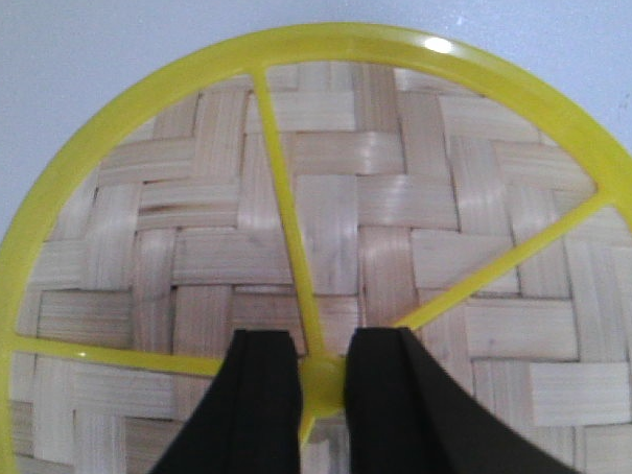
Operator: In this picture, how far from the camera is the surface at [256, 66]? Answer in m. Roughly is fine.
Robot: 0.16 m
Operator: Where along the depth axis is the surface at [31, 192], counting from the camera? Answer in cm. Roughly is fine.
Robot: 16 cm
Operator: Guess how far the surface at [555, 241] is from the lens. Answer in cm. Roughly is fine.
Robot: 14 cm
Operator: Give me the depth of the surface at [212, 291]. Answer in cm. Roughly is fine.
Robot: 14 cm
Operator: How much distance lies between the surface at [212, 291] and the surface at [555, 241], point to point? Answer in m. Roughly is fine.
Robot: 0.10 m
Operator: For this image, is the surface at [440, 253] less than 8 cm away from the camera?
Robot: no
